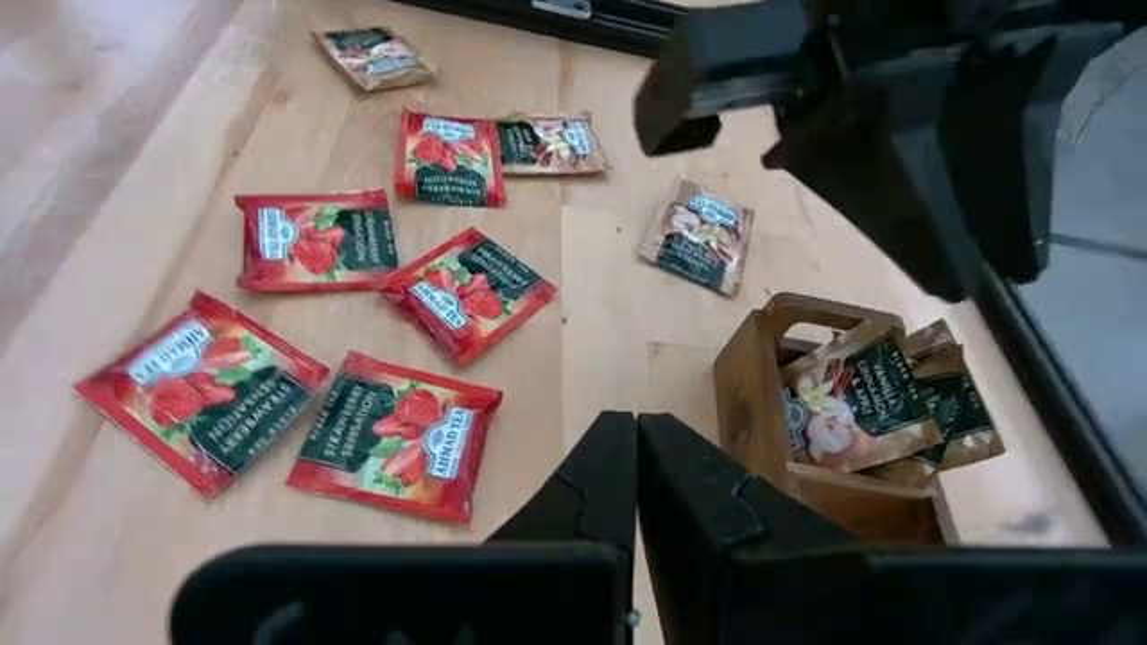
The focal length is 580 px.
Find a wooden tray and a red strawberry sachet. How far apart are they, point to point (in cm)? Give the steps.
Wooden tray: at (886, 511), depth ≈ 24.8 cm
Red strawberry sachet: at (205, 391), depth ≈ 23.5 cm
Gap in the image plane ≈ 29.1 cm
Depth gap = 24.8 − 23.5 = 1.3 cm
Total distance = √(gap in the image plane² + depth gap²) = √(29.1² + 1.3²) = 29.1 cm
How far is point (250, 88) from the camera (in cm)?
36.2
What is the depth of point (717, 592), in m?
0.061
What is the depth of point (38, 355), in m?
0.235
